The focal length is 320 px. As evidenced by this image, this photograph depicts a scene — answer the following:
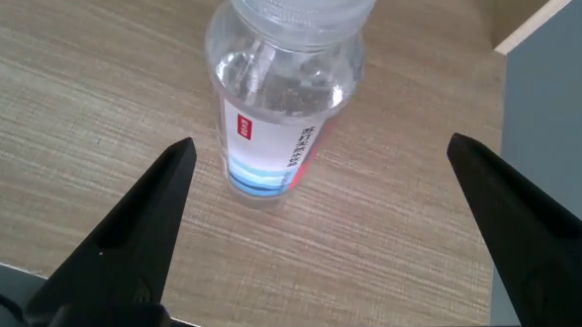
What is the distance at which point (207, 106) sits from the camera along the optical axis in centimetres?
26.7

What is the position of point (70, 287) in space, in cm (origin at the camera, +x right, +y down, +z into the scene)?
(-4.4, 2.5, 6.5)

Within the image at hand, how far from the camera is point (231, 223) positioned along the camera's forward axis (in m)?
0.240

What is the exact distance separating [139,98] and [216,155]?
7.8 centimetres

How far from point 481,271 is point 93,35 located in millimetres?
373

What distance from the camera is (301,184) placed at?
0.847 ft

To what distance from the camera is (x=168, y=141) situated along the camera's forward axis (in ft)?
0.828

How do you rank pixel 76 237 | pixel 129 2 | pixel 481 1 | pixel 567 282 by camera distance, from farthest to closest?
pixel 481 1 > pixel 129 2 > pixel 76 237 > pixel 567 282

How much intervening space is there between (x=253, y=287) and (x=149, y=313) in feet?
0.587

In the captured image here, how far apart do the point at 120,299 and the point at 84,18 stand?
11.48 inches

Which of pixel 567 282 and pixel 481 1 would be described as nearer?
pixel 567 282

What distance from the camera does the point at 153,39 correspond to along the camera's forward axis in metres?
0.279

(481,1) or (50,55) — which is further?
(481,1)

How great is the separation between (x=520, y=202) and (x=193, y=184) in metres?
0.209

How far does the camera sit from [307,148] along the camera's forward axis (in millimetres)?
135

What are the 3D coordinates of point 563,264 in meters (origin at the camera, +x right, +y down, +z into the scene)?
(0.059, 0.022, 0.069)

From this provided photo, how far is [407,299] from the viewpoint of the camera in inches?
9.51

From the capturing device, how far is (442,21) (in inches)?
13.46

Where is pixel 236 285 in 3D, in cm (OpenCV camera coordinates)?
(-3.8, 8.5, 22.8)

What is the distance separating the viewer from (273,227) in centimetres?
24.4

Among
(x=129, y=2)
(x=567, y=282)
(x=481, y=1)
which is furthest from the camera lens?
(x=481, y=1)

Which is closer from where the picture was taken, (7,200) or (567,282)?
(567,282)
